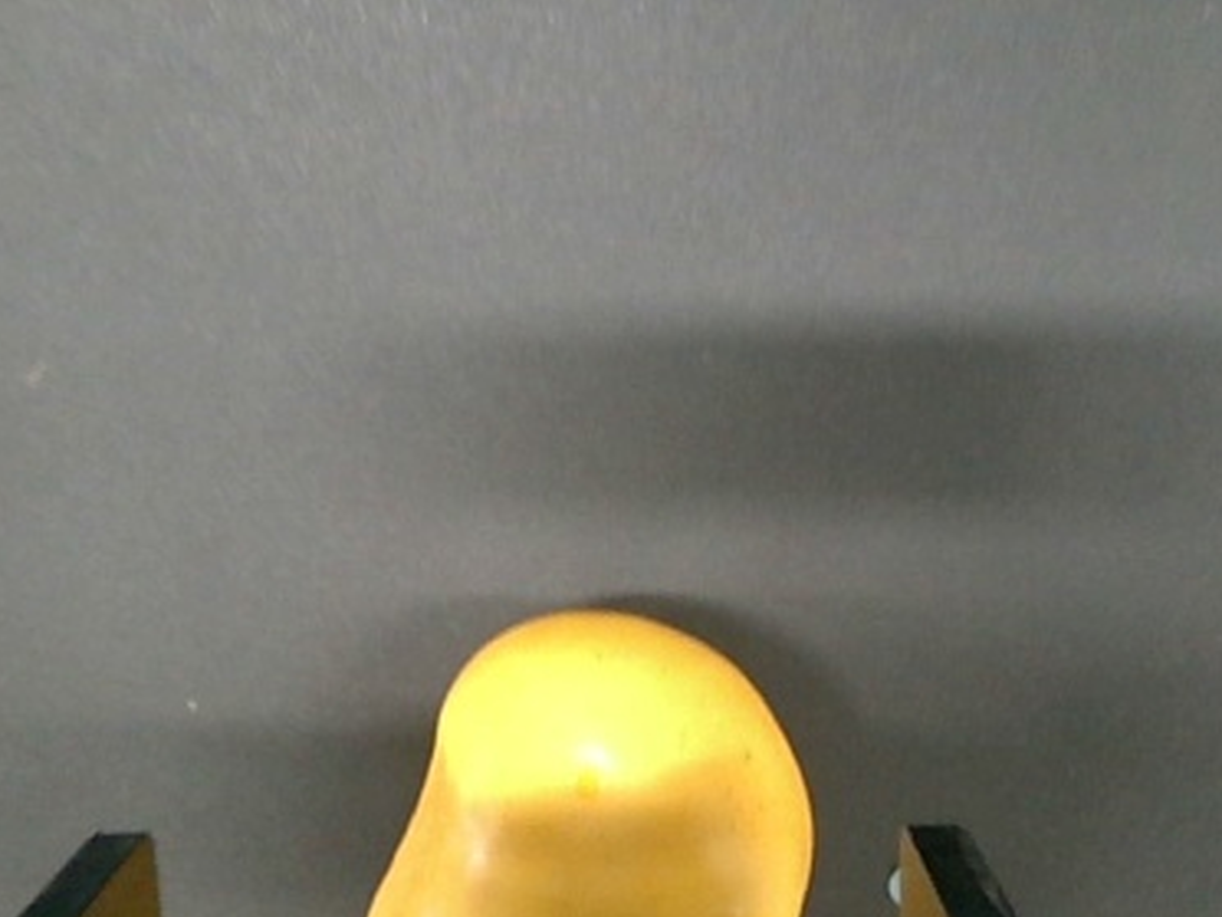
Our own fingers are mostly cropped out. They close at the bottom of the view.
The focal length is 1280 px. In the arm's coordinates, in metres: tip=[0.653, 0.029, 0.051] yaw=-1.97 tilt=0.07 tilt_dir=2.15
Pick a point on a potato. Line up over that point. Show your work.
Potato: pixel (586, 912)
Where the gripper would land: (541, 876)
Offset right in the picture ≈ 0.006 m
Offset up in the picture ≈ -0.004 m
Picture right, in the arm's axes = (cos(yaw), sin(yaw)) = (cos(-1.97), sin(-1.97)) = (-0.389, -0.921)
Picture up, in the arm's axes = (-sin(yaw), cos(yaw)) = (0.921, -0.389)
Move = offset right × picture right + offset up × picture up = 0.006 × (-0.389, -0.921) + (-0.004) × (0.921, -0.389) = (-0.006, -0.004) m
Target = tip + move = (0.653, 0.029) + (-0.006, -0.004) = (0.647, 0.025) m
Length of the move = √((-0.006)² + (-0.004)²) = 0.007 m
Lined up before moving (within 0.02 m)? 0.007 < 0.02, so yes
